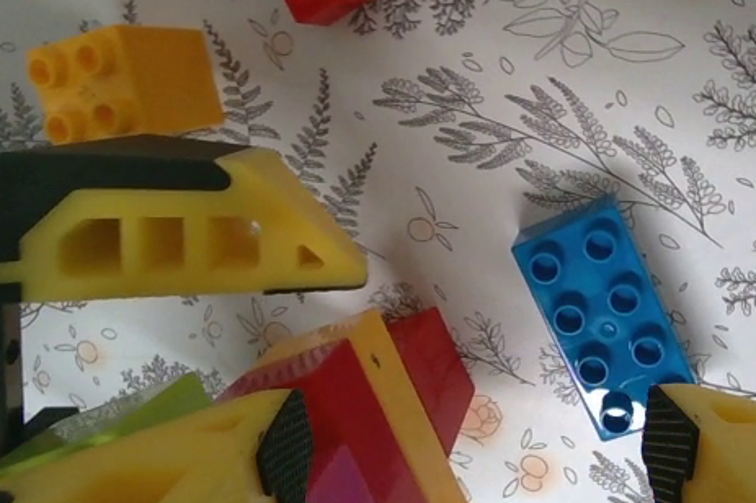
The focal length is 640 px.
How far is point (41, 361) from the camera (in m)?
0.246
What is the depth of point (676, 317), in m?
0.191
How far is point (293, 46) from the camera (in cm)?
20.1
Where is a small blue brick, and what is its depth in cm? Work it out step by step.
Position in the image: (587, 276)
Edge pixels: (557, 341), (655, 295)
Apparent size = sqrt((655 - 557)**2 + (341 - 295)**2) = 108 px
Real size ~ 3.0 cm
Distance from the camera = focal length * real size / apparent size = 640 * 3.0 / 108 = 17.8 cm
